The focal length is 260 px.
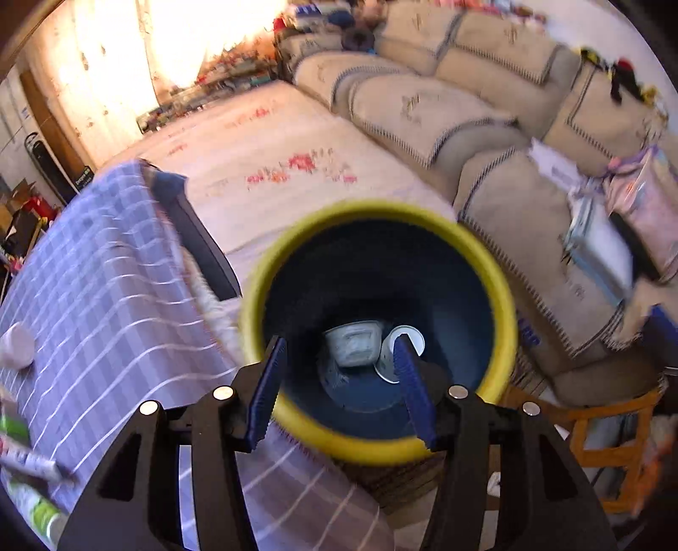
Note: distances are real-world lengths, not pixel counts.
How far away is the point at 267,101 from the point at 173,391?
191.7cm

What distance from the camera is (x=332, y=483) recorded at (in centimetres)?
14.2

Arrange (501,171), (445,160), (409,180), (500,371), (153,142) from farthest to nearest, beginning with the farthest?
(153,142) → (409,180) → (445,160) → (501,171) → (500,371)

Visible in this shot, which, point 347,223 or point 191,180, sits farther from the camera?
point 191,180

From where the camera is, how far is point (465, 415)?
6.1cm

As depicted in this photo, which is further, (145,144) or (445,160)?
(145,144)

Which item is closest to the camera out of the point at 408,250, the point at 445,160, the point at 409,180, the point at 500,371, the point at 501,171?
the point at 500,371

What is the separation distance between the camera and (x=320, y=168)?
102.6cm

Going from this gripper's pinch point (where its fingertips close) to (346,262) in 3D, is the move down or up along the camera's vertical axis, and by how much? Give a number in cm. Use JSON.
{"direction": "up", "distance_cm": 5.6}

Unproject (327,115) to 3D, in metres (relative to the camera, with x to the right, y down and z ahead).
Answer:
(-0.054, -0.947, 1.290)

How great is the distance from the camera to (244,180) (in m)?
1.014

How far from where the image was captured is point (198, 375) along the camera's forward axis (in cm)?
15.1

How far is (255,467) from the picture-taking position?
121 mm

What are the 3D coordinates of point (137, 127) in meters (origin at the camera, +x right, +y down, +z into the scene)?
(-1.791, -1.374, 1.524)

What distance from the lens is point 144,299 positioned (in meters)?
0.169

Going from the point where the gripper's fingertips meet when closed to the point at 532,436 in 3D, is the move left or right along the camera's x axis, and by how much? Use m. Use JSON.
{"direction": "right", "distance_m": 0.056}

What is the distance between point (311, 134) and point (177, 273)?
1.204 metres

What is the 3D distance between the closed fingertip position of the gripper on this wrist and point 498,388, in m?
0.141

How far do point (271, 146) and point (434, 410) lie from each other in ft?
4.354

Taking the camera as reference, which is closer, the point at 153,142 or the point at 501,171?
the point at 501,171

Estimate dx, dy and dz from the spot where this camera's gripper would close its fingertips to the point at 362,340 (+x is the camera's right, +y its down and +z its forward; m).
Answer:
(0.032, 0.039, 0.181)

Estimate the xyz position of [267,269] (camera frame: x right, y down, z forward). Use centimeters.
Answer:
(-6.3, -0.9, 22.9)

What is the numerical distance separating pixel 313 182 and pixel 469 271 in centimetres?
86.1

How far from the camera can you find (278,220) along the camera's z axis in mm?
888

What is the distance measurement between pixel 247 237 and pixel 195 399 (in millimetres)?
785

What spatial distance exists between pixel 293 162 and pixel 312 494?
1.154 metres

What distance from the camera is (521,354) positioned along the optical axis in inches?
30.59
